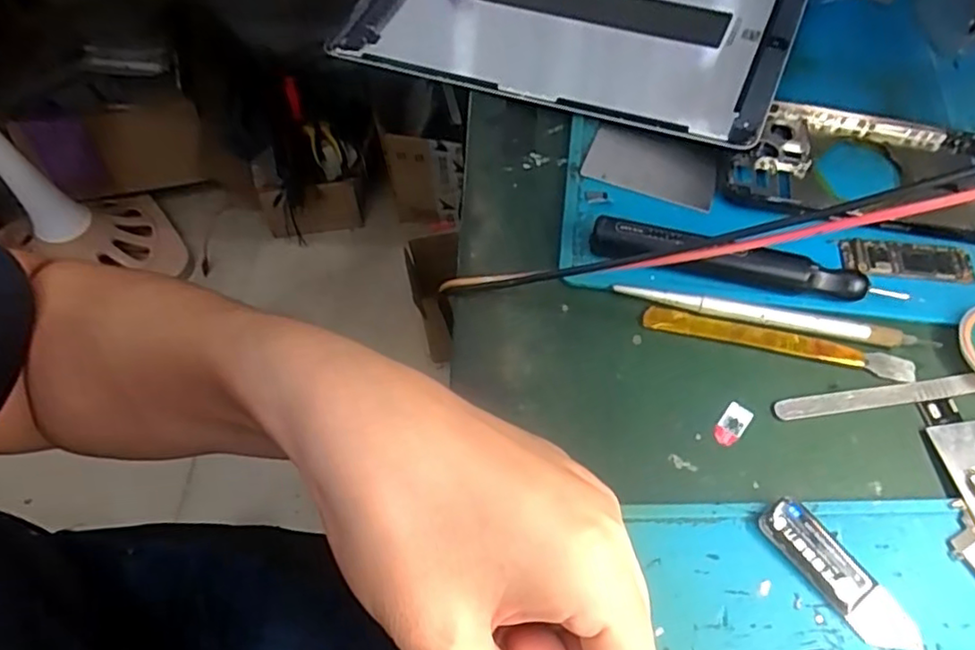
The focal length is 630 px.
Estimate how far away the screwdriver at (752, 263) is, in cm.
27.8
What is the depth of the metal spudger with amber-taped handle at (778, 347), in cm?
27.5
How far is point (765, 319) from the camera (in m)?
0.275
